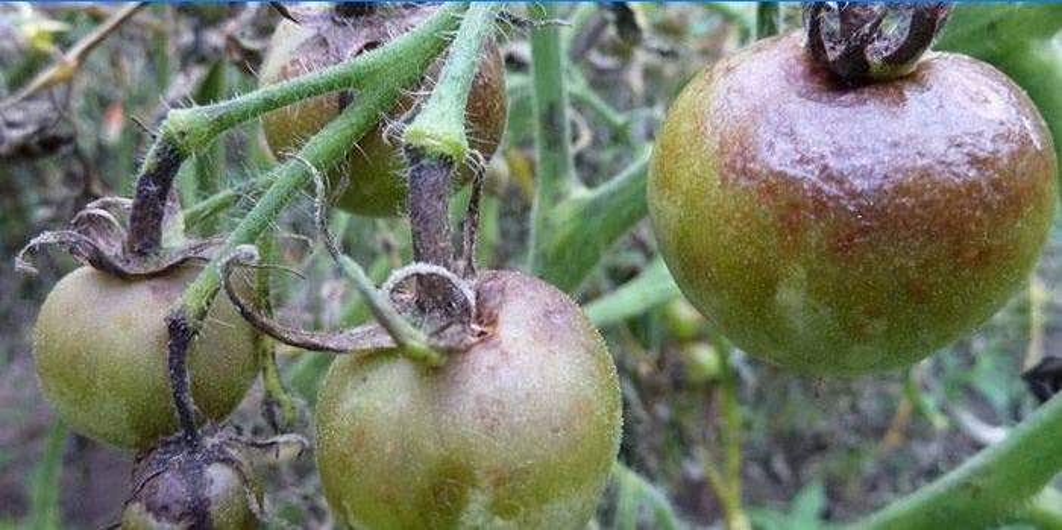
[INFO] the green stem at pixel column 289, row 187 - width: 0.5 cm
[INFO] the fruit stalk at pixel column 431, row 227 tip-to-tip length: 2.3 cm
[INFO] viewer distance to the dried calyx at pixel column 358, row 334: 31.5 cm
